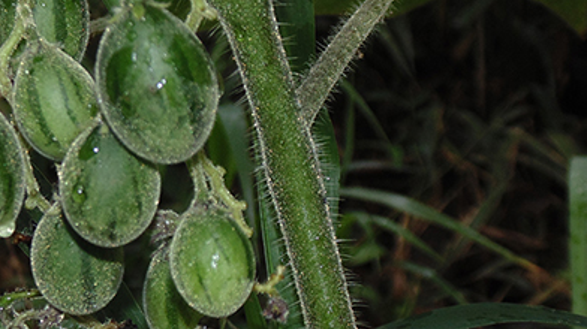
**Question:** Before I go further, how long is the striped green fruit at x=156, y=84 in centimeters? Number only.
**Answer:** 2.3

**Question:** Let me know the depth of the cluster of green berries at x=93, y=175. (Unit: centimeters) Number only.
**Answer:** 19.0

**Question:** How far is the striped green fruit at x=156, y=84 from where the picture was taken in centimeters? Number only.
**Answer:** 18.3

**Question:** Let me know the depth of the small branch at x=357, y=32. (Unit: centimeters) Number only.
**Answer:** 23.2

